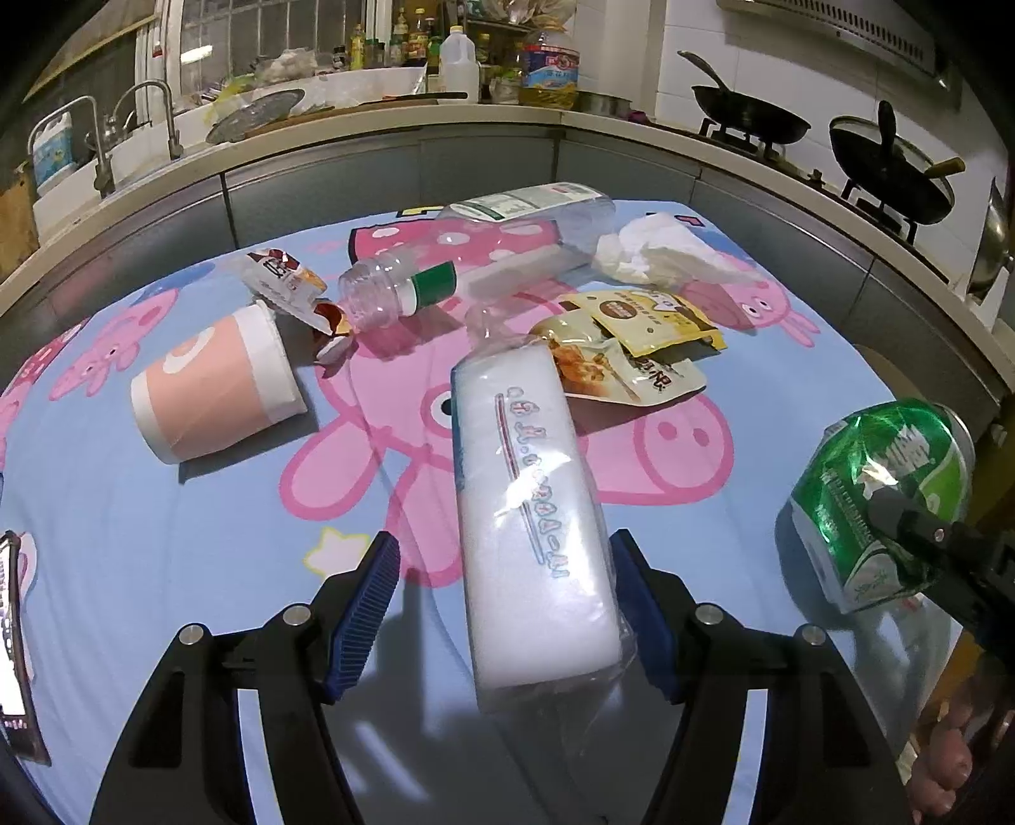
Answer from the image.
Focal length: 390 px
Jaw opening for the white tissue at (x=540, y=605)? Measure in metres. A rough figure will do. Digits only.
0.04

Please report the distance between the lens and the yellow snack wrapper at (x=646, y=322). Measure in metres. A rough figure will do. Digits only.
0.21

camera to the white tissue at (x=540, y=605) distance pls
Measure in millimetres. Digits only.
94

